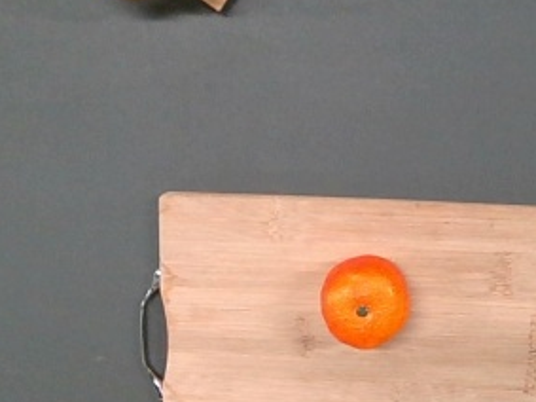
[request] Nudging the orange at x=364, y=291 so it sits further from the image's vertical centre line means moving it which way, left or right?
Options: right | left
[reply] right
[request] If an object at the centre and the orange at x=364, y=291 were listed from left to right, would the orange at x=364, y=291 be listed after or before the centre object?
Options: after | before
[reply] after
